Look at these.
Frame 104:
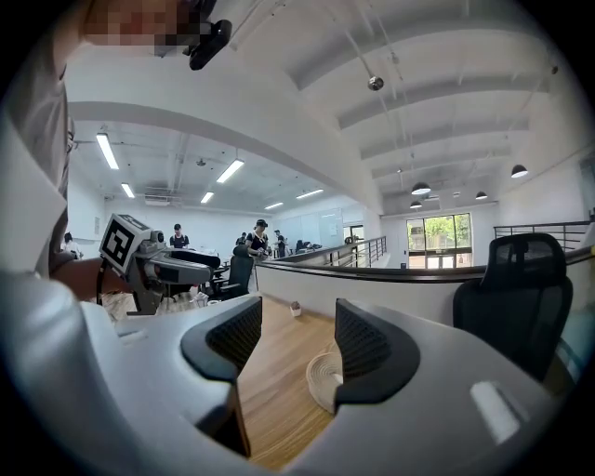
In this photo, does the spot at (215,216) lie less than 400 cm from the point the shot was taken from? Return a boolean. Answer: false
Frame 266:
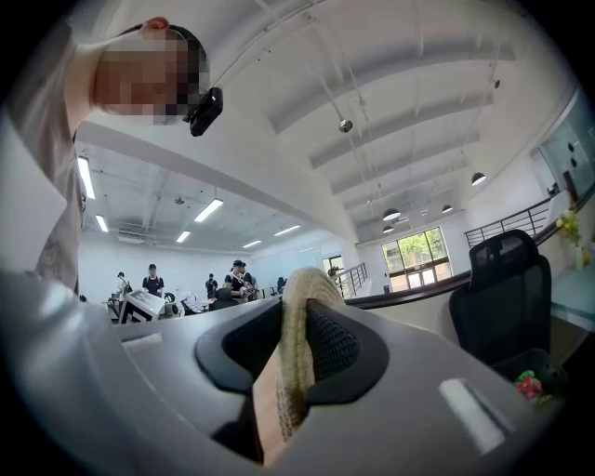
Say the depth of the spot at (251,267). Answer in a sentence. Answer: Along the camera's viewing axis, the spot at (251,267) is 671 cm out.
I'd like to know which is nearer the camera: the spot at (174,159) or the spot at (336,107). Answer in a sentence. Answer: Of the two, the spot at (174,159) and the spot at (336,107), the one nearest the camera is the spot at (174,159).
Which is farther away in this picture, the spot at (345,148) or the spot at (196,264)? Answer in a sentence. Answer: As for the spot at (345,148) and the spot at (196,264), the farther away is the spot at (196,264).
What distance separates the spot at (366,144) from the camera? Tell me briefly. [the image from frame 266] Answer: The scene depth at the spot at (366,144) is 281 cm.
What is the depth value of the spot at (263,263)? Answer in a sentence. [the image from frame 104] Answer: The camera is separated from the spot at (263,263) by 125 cm.
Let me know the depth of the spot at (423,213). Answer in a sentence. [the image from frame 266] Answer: The range from the camera to the spot at (423,213) is 509 cm.
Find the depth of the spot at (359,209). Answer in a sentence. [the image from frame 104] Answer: The distance between the lens and the spot at (359,209) is 522 cm.
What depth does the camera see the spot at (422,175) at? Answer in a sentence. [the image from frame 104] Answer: The distance between the lens and the spot at (422,175) is 435 cm.
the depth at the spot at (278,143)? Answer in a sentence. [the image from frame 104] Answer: From where the picture was taken, the spot at (278,143) is about 141 cm away.
